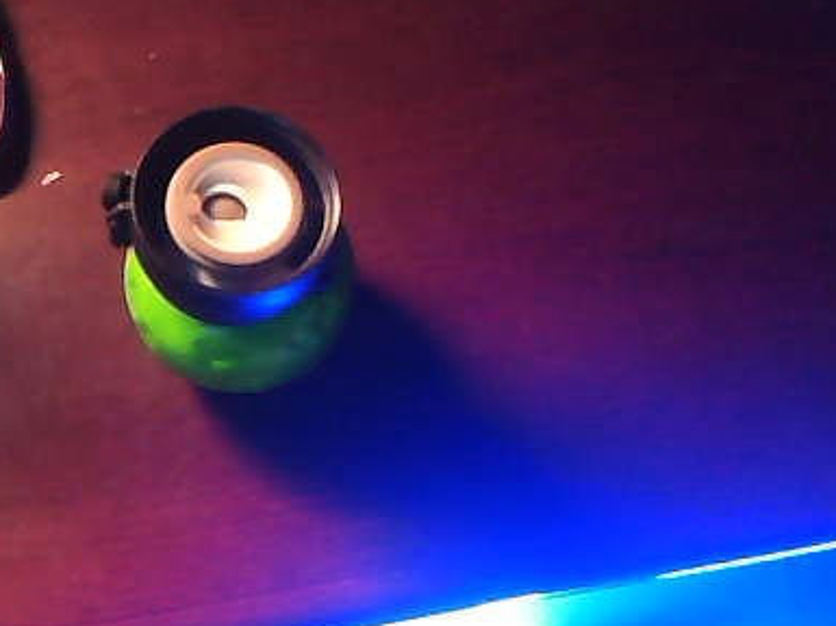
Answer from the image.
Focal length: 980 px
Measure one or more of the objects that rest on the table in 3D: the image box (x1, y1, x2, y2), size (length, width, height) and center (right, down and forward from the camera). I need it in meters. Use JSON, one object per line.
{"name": "green bottle", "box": [104, 107, 354, 391], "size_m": [0.069, 0.068, 0.112], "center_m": [-0.062, -0.008, 0.330]}

